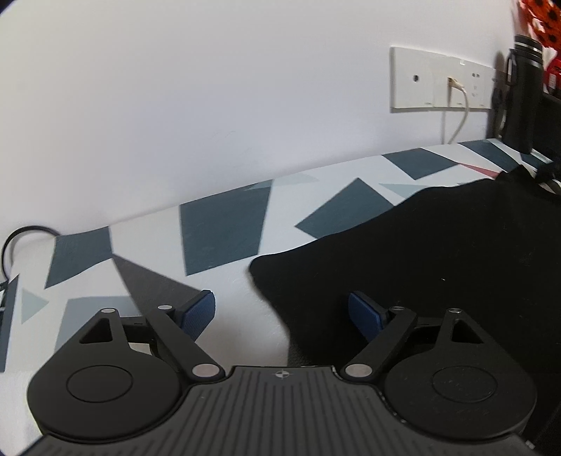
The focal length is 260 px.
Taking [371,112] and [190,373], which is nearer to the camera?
[190,373]

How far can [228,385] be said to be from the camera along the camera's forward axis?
0.05 m

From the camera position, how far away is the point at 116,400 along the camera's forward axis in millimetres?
42

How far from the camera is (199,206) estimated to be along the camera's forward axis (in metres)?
0.25

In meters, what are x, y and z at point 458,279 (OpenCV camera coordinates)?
(0.119, 0.031, 0.144)

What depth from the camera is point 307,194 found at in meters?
0.24

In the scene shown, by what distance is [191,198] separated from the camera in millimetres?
263

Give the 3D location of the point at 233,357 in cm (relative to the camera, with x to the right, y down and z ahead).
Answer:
(-2.5, 6.8, 12.9)

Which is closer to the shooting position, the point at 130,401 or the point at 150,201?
the point at 130,401

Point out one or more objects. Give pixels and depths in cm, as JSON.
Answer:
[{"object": "black garment", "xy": [438, 253], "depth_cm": 16.1}]

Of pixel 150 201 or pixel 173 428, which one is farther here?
pixel 150 201

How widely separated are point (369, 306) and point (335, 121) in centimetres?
21.9

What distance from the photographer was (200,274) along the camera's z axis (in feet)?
0.59

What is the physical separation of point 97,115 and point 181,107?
0.276 ft

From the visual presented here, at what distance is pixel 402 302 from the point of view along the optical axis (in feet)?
0.46

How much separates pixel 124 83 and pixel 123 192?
0.366ft

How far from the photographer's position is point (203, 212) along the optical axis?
237 millimetres
